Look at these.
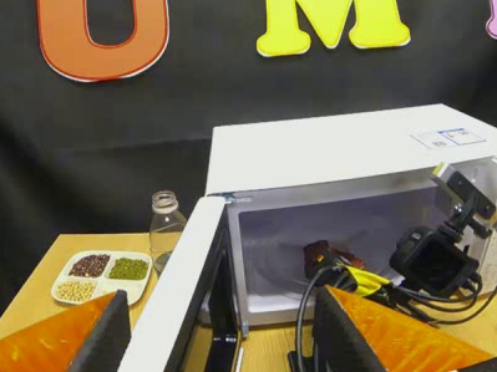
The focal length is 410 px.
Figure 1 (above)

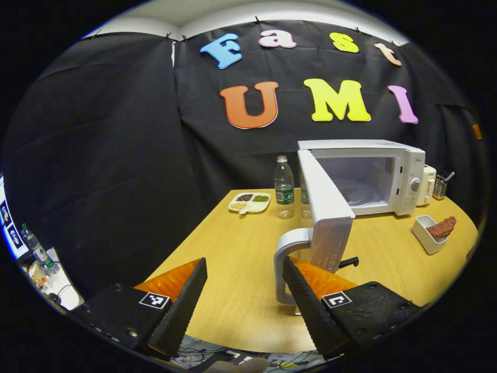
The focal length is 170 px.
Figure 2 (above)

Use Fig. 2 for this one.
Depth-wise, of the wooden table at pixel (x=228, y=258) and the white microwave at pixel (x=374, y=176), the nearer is the wooden table.
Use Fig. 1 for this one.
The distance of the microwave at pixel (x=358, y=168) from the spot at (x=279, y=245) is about 27.0 cm.
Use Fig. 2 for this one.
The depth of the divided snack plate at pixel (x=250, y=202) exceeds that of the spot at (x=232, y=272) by 31.1 cm.
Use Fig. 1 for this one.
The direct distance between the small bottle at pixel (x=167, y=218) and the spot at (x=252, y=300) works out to 17.1 cm.
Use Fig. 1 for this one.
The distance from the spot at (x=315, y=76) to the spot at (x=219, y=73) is 18.8 cm.
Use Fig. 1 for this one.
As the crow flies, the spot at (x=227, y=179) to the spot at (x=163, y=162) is 38.4 cm.
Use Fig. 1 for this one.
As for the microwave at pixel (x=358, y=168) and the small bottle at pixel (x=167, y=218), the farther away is the small bottle.
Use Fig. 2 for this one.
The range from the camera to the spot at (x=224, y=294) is 25.4 cm.
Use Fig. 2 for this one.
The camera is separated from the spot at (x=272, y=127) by 74.3 cm.
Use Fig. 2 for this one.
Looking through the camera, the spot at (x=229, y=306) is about 22.6 cm away.
